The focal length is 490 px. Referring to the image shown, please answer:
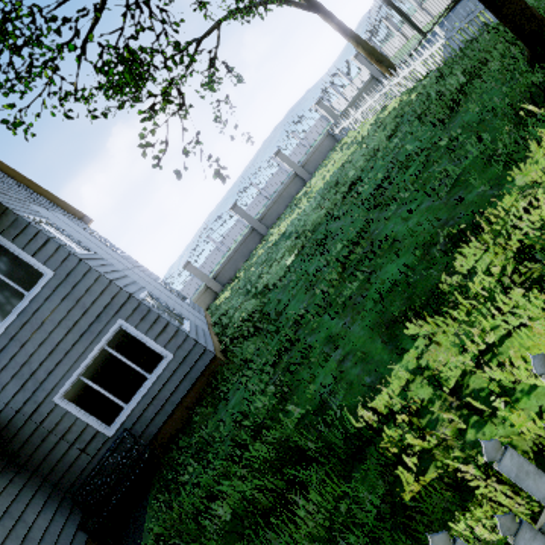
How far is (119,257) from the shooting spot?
1707 centimetres

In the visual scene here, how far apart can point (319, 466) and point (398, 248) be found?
3075 millimetres

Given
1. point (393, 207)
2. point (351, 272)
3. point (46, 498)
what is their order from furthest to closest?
1. point (46, 498)
2. point (393, 207)
3. point (351, 272)

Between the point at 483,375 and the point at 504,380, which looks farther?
the point at 483,375

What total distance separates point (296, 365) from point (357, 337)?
133 cm

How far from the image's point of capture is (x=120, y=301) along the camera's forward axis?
1107 cm

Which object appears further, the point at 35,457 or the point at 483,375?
the point at 35,457

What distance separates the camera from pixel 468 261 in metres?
4.83

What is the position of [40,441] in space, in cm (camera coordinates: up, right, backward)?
(-327, -453, -1094)

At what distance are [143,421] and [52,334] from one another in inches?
103

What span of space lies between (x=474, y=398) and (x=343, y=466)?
4.78 feet

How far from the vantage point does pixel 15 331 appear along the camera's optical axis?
10.8 m

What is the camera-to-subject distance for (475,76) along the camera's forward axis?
29.3 feet

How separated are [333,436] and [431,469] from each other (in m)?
1.30

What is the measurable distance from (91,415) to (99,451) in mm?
757

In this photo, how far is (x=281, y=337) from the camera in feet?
29.9

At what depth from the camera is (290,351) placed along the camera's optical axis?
8087 millimetres

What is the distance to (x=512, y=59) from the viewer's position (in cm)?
715

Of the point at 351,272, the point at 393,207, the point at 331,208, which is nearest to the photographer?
the point at 351,272

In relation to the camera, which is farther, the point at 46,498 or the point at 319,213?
the point at 319,213

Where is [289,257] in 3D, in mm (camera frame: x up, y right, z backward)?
(479, 529, -13486)

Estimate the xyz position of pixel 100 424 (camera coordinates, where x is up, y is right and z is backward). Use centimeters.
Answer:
(-306, -345, -1113)

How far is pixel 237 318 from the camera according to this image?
1441 cm
